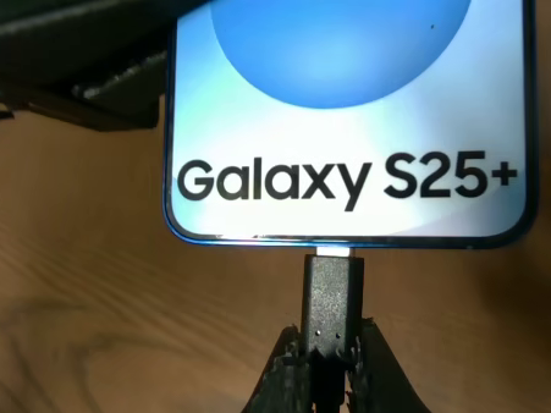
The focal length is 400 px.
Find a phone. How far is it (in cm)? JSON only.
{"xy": [352, 136], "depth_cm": 7.5}
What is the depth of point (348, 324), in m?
0.078
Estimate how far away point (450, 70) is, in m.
0.073
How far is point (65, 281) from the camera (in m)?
0.340
